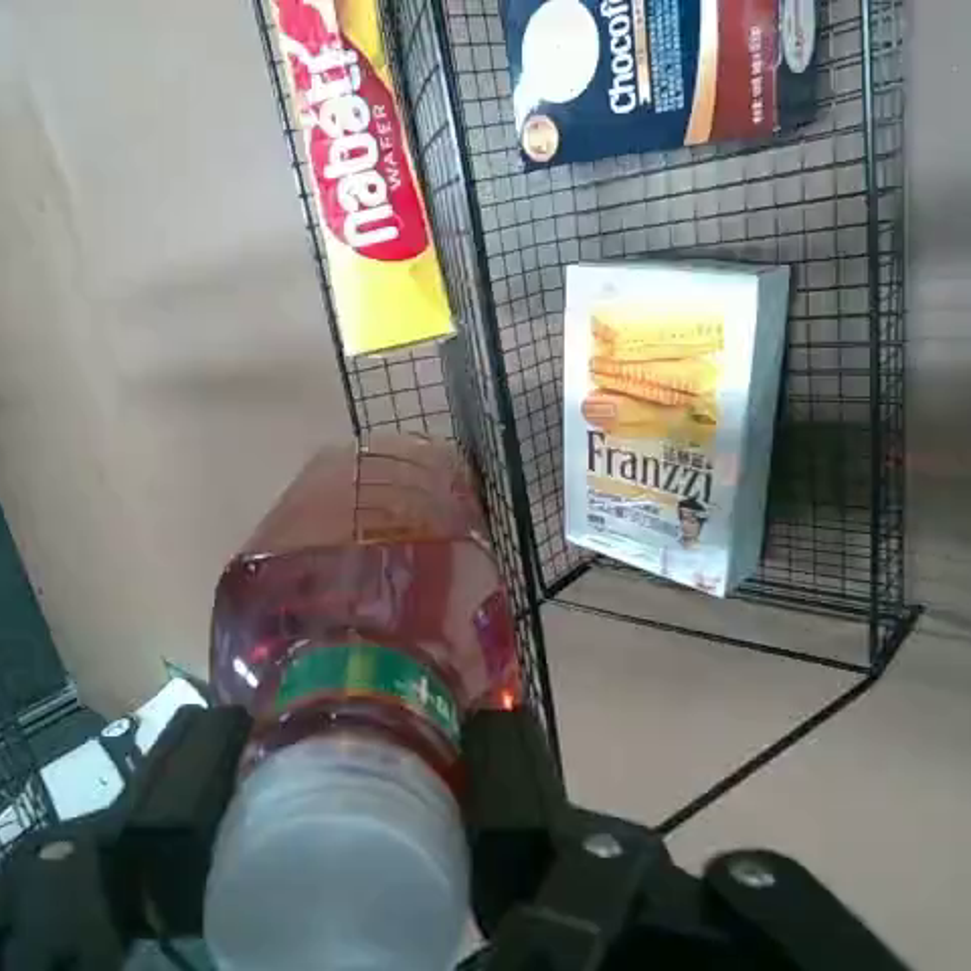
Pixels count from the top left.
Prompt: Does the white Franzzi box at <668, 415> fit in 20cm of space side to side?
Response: Yes.

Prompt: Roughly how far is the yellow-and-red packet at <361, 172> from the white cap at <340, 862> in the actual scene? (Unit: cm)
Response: 19.3cm.

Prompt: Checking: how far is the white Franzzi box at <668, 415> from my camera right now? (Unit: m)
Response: 0.375m.

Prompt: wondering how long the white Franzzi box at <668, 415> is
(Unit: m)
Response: 0.158m.

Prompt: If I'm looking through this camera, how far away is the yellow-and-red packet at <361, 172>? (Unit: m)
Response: 0.231m.

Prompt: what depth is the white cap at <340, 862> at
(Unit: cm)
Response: 10.0cm.

